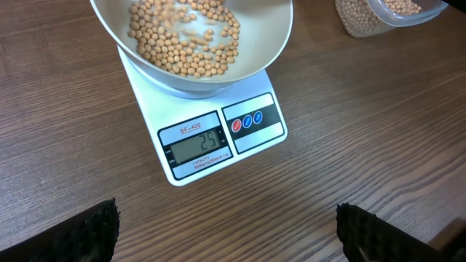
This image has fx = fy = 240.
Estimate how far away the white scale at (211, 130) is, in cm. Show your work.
Physical span ≈ 14.9 cm
Edge pixels: (144, 119), (266, 73)
Span in the image = √((266 - 144)² + (119 - 73)²) = 130 px
Distance = focal length × physical span / span in the image = 240 × 14.9 / 130 = 27.5 cm
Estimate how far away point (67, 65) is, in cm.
24.2
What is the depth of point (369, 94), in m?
0.366
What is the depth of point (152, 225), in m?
0.239
